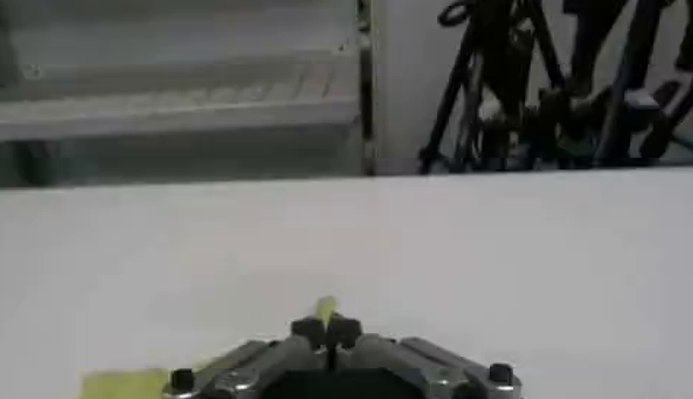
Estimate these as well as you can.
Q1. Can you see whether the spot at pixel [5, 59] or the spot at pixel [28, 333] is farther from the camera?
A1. the spot at pixel [5, 59]

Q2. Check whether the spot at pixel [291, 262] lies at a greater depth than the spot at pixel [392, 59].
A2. no

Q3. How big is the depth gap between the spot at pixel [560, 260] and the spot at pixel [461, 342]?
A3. 55 mm

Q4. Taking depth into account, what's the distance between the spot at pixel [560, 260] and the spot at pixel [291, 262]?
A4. 157 mm

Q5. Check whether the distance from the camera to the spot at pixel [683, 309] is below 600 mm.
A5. yes

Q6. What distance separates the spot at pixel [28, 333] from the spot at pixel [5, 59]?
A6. 1234 mm

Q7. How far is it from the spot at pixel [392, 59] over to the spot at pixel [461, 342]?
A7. 1077 mm

